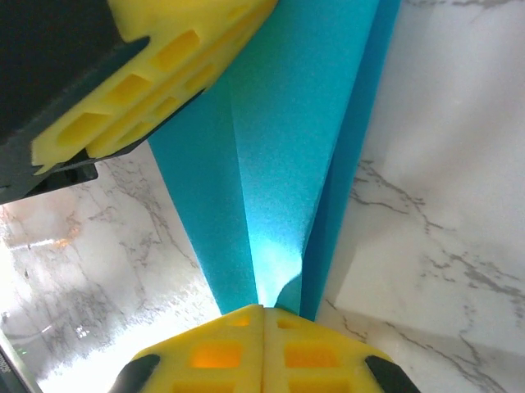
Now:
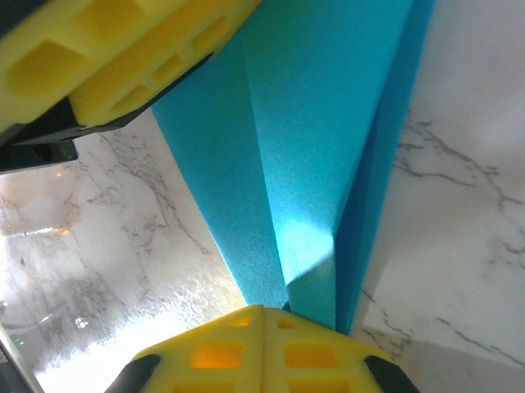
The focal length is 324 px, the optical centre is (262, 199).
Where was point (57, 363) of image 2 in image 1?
[60, 370]
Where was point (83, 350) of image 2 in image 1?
[84, 357]
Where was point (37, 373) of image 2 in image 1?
[40, 381]
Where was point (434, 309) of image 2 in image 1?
[382, 314]
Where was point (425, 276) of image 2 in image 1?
[374, 287]
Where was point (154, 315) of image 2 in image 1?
[150, 323]
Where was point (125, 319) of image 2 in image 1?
[124, 327]
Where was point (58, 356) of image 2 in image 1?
[61, 364]
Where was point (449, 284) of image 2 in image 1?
[393, 294]
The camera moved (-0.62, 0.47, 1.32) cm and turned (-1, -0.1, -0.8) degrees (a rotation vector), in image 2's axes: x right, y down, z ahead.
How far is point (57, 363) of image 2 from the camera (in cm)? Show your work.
Match in image 1: (60, 370)
Lens distortion: small
With the camera's turn undone = (60, 370) rotated by (1, 0.1, 0.8) degrees = (60, 360)
Disparity in x = 60 - 57 = 3 px, too small to triangulate
Depth by eye ≈ 22.8 cm
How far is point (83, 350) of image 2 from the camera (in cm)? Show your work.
Match in image 1: (84, 357)
Lens distortion: small
With the camera's turn undone = (84, 357) rotated by (1, 0.1, 0.8) degrees = (84, 347)
Disparity in y = 347 - 350 = -3 px, too small to triangulate
Depth by eye ≈ 19.3 cm
